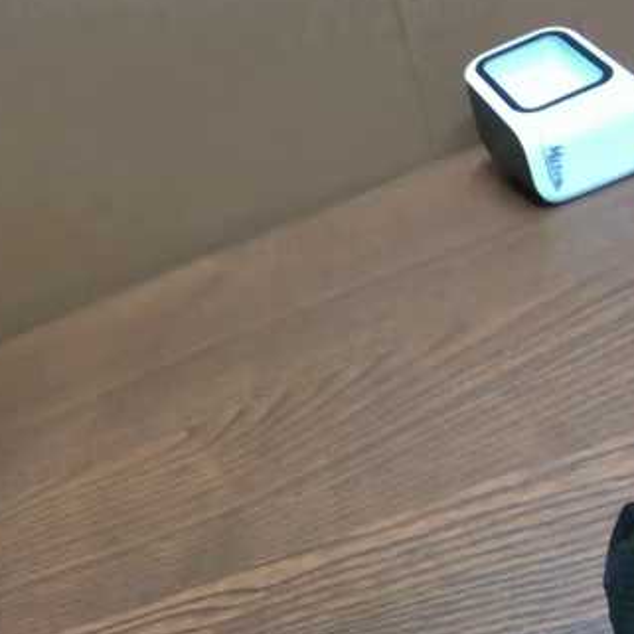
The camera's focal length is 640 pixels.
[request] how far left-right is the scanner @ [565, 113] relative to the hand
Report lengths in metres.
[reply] right 0.212
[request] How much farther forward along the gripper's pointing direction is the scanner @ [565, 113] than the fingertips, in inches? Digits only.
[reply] 15.1
